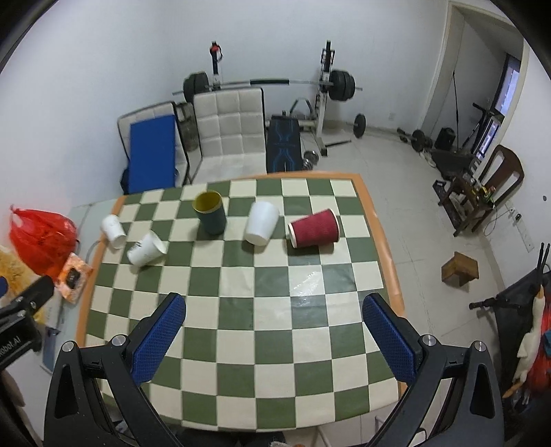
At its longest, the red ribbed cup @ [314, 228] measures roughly 117 mm.
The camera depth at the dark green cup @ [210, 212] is 460 mm.
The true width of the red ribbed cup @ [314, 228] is 75 mm.
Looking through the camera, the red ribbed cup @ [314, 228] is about 472 mm away.
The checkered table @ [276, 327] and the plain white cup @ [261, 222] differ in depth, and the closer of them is the checkered table.
